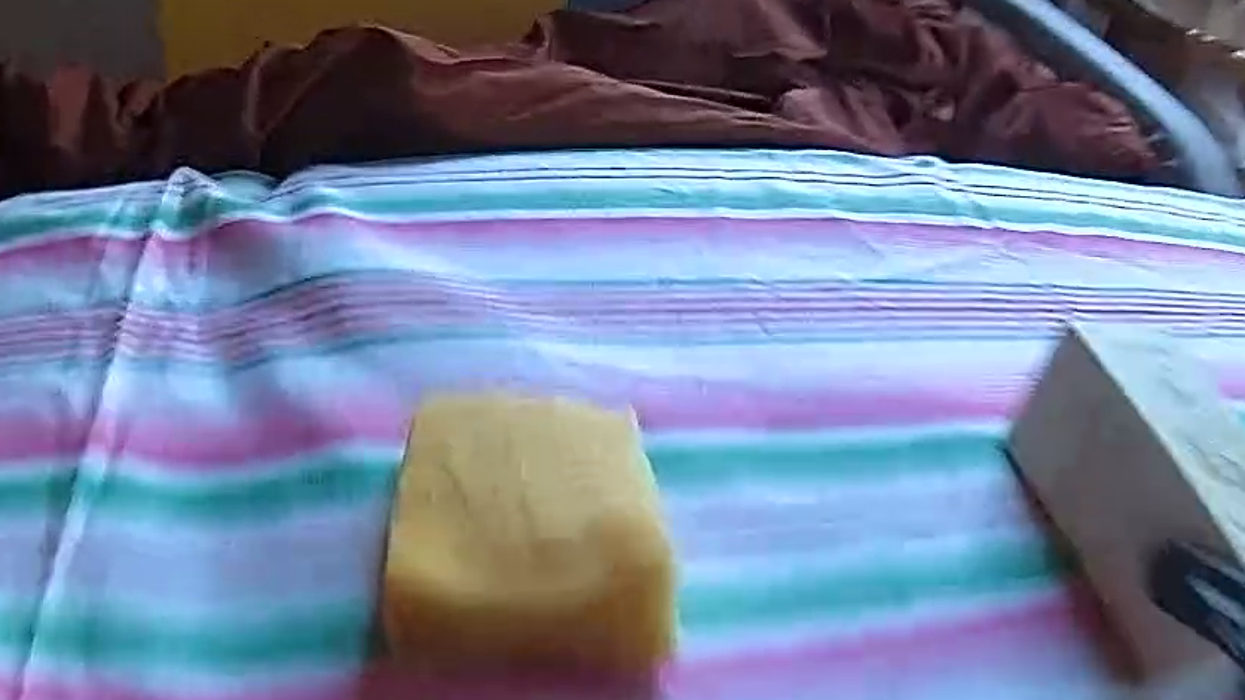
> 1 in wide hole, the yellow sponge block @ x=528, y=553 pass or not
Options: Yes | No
No
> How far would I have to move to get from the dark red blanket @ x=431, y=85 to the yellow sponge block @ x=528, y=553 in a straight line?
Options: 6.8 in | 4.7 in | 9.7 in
9.7 in
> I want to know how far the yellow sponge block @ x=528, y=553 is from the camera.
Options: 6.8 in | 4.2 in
6.8 in
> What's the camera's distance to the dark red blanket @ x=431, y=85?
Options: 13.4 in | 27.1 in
13.4 in
